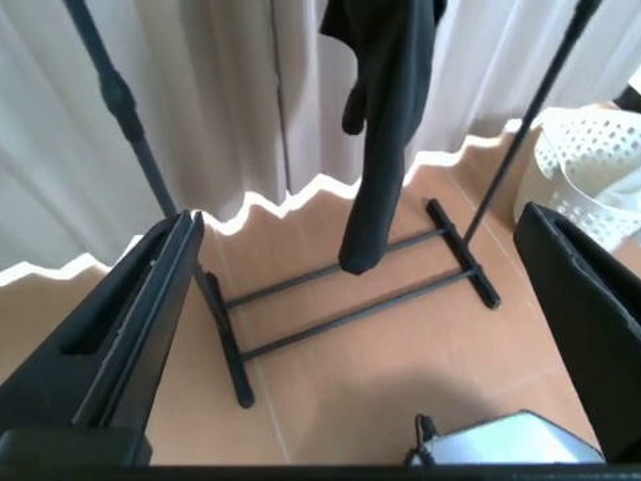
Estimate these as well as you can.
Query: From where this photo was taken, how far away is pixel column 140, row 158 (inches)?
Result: Roughly 24.6 inches
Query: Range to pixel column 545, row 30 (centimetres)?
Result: Roughly 125.9 centimetres
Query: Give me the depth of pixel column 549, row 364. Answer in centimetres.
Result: Roughly 119.8 centimetres
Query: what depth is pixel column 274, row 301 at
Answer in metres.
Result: Roughly 1.303 metres
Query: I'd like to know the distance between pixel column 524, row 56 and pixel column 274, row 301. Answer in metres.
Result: Roughly 1.064 metres
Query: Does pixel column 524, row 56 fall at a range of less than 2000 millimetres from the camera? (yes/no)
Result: Yes
